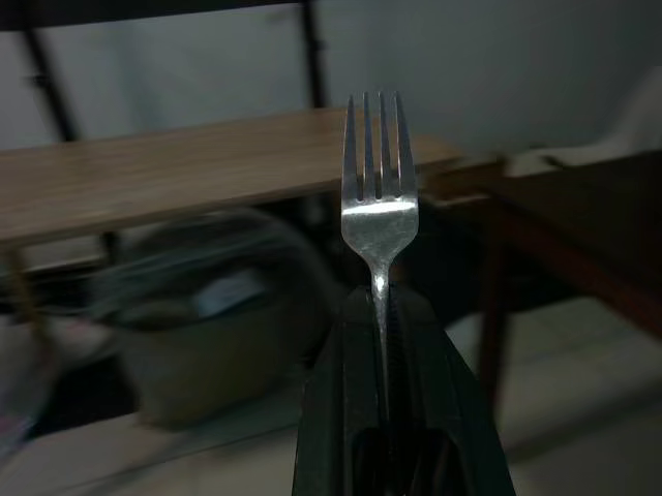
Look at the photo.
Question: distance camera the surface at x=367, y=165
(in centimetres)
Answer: around 12.8 centimetres

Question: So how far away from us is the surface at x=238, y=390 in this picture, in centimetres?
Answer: around 92.7 centimetres

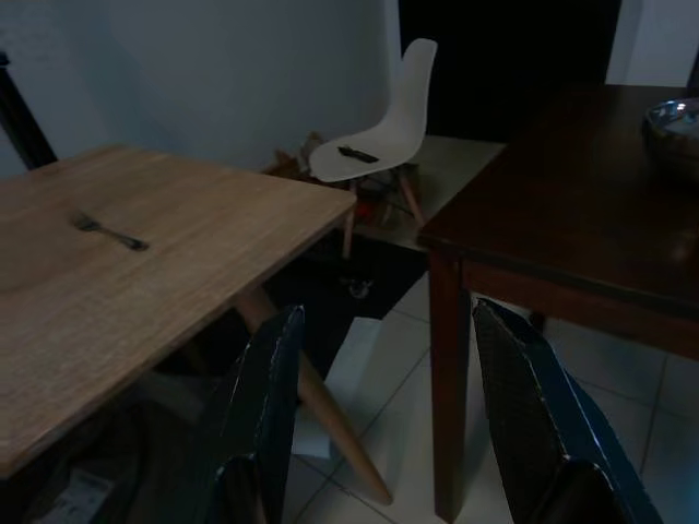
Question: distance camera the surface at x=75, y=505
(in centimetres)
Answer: around 53.4 centimetres

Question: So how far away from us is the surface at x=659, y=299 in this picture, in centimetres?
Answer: around 36.7 centimetres

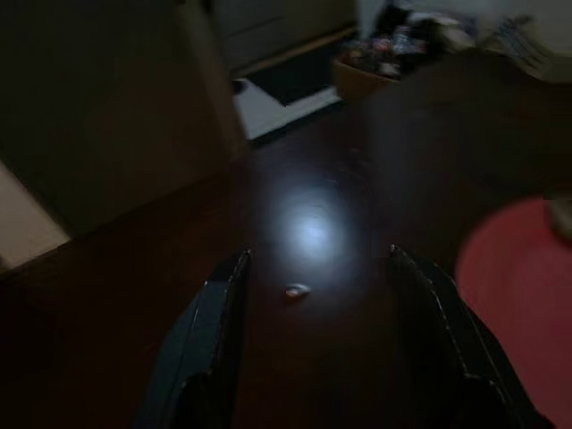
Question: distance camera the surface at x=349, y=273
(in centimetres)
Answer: around 30.0 centimetres

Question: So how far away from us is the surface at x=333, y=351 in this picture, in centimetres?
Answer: around 25.0 centimetres

